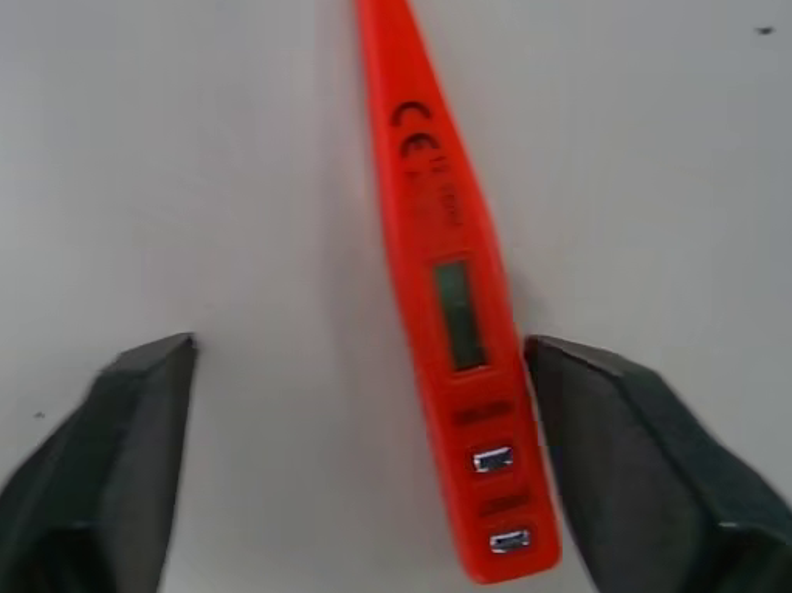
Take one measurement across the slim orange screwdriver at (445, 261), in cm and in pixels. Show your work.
Actual span ~ 1.6 cm
Edges: (390, 274), (496, 251)
Span in pixels = sqrt((496 - 390)**2 + (274 - 251)**2) = 108 px
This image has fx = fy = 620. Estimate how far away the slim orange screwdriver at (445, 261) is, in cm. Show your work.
Distance from the camera = focal length * actual span / span in pixels = 620 * 1.6 / 108 = 9.2 cm
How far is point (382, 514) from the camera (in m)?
0.104
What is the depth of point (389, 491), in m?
0.104
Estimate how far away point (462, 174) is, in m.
0.087
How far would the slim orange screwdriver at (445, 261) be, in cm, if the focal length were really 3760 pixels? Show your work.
Distance from the camera = focal length * actual span / span in pixels = 3760 * 1.6 / 108 = 55.7 cm
